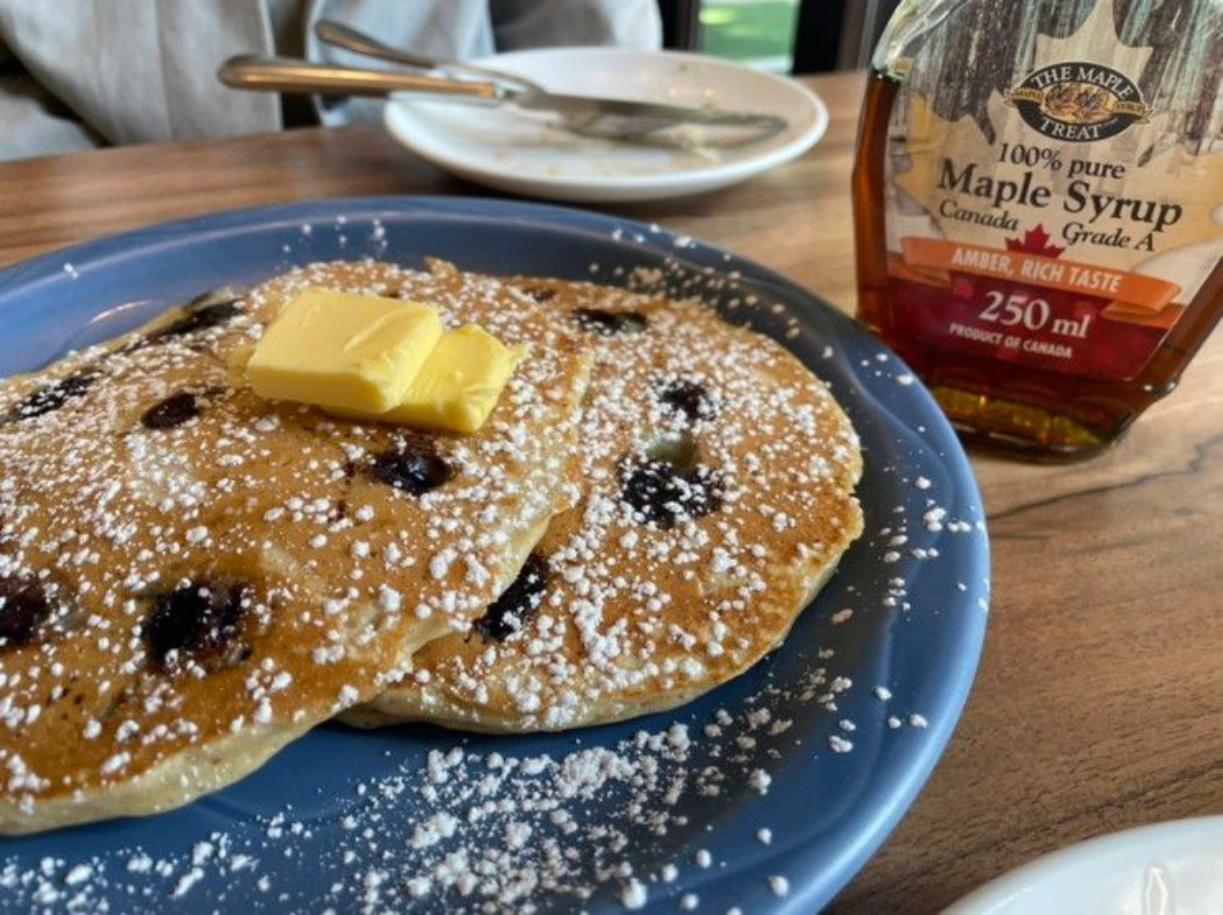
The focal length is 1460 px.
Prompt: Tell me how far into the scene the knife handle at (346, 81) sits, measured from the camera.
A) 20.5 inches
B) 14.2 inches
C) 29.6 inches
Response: A)

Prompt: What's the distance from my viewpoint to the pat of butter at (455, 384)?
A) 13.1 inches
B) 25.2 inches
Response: A)

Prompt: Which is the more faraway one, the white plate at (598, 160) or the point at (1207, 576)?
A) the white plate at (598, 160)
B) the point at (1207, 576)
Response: A)

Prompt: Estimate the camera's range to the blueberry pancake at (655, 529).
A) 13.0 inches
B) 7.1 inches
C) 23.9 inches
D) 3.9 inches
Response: A)

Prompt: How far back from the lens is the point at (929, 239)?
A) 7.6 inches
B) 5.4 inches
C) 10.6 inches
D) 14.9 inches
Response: D)

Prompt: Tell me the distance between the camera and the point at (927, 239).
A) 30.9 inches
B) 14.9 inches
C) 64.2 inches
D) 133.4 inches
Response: B)

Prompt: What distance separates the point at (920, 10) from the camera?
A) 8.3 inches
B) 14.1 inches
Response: B)

